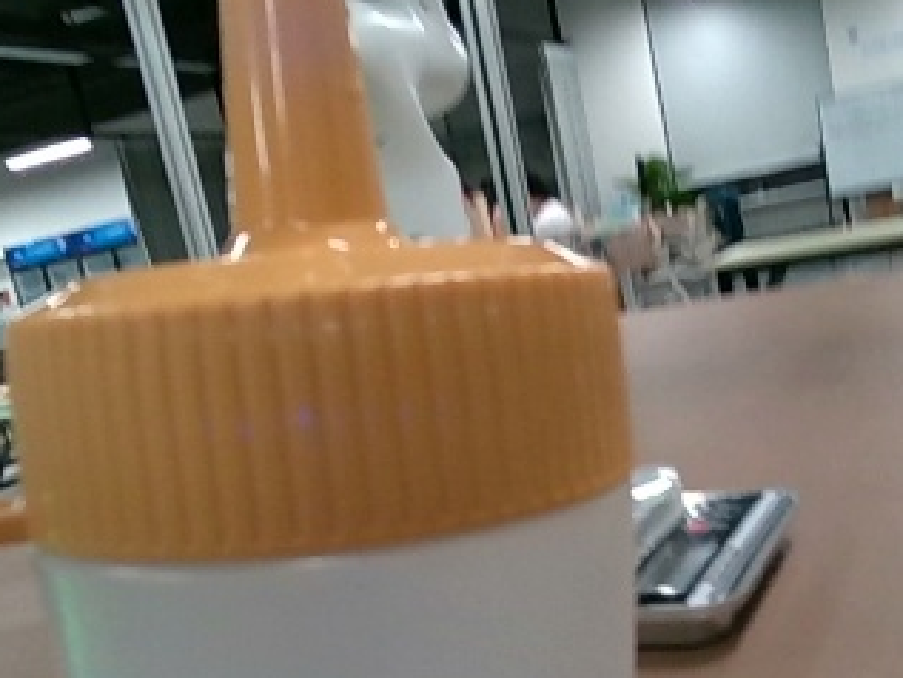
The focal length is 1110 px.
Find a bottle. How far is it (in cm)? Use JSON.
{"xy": [329, 457], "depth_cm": 7.6}
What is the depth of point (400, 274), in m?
0.078
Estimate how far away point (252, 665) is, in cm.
7.8
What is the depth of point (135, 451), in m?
0.076
